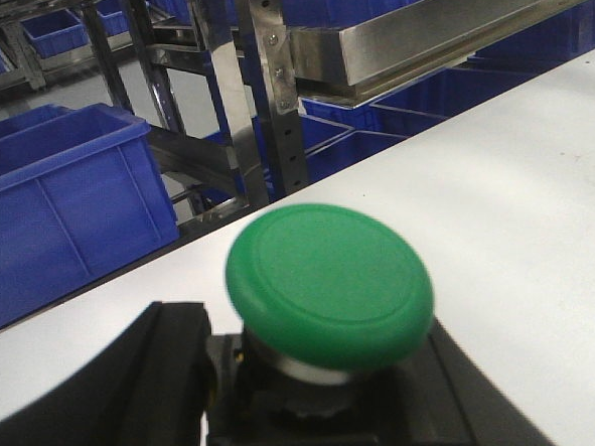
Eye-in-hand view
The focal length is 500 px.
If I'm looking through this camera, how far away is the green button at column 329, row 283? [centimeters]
8.7 cm
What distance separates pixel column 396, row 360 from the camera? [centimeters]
8.2 cm
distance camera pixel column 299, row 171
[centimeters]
82.2 cm
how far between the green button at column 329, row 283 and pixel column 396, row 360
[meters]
0.016 m
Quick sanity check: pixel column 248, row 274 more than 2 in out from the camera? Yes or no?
yes
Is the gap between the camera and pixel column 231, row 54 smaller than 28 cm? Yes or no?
no
